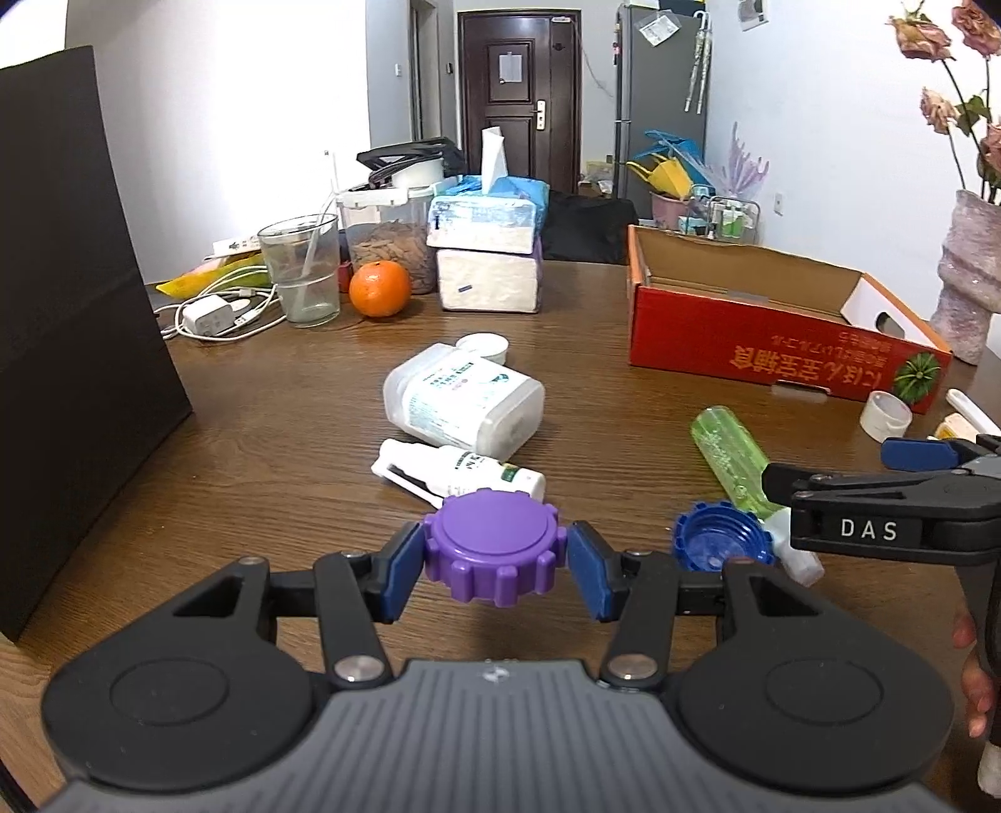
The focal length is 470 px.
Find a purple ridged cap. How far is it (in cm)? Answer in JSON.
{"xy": [495, 546], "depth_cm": 14.3}
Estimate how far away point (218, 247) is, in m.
0.503
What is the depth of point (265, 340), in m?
0.434
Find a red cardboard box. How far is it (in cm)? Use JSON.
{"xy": [756, 314], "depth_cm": 31.7}
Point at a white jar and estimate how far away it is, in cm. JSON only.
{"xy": [446, 396], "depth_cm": 26.8}
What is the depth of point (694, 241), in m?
0.496
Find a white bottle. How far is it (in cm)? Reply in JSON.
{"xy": [450, 473], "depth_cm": 24.3}
